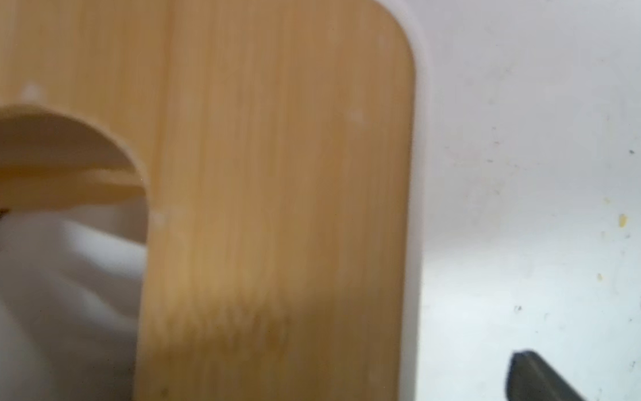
What's the distance to the spot at pixel x=465, y=400 from the camera position in centimeters? Tell me briefly.
I'd say 16.8 centimeters.
Would the spot at pixel x=622, y=76 be farther from the viewpoint than the spot at pixel x=317, y=156? Reply YES or NO.
YES
Which one is deeper in the image, the spot at pixel x=482, y=16 or the spot at pixel x=253, y=6? Tell me briefly.
The spot at pixel x=482, y=16 lies farther out.
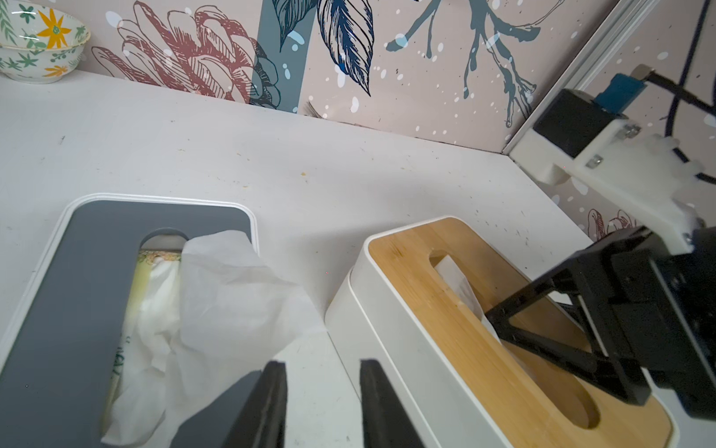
What's the distance to the spot at pixel x=494, y=17 from the camera position in centimeters? Tell me briefly.
I'd say 57.6 centimeters.
Would the spot at pixel x=481, y=382 be farther from the viewpoint than the spot at pixel x=336, y=251? Reply YES or NO.
NO
Which one is deeper in the image, the spot at pixel x=439, y=255 or the spot at pixel x=359, y=16? Tell me briefly.
The spot at pixel x=359, y=16 lies farther out.
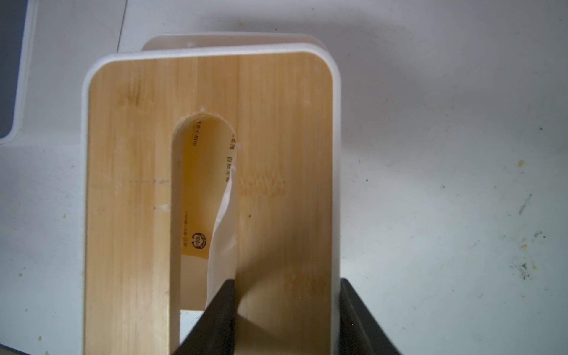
What's the distance to the spot at pixel x=475, y=32 from the camera position in centimeters? Tell me briefly.
I'd say 17.7 centimeters.
Would the spot at pixel x=384, y=42 be farther from the viewpoint than the spot at pixel x=297, y=301? Reply YES or NO.
YES
Which one is deeper in the image, the spot at pixel x=166, y=146 or the spot at pixel x=229, y=24? Tell me briefly.
The spot at pixel x=229, y=24 lies farther out.
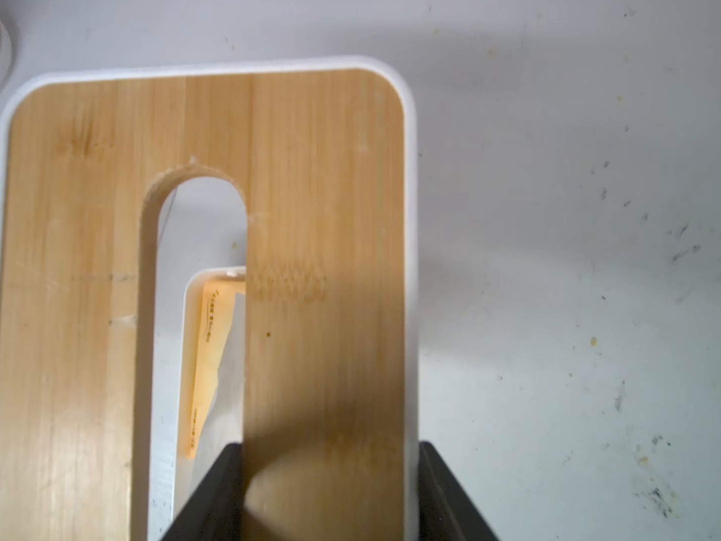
What's the distance to the spot at pixel x=705, y=202 from the camera position in centimeters? Tell me briefly.
I'd say 29.4 centimeters.
Would the spot at pixel x=411, y=488 be farther from the viewpoint than the spot at pixel x=575, y=109? Reply YES or NO.
NO
Which one is deeper in the image, the spot at pixel x=313, y=526 or the spot at pixel x=572, y=433? Tell me briefly.
The spot at pixel x=572, y=433 lies farther out.
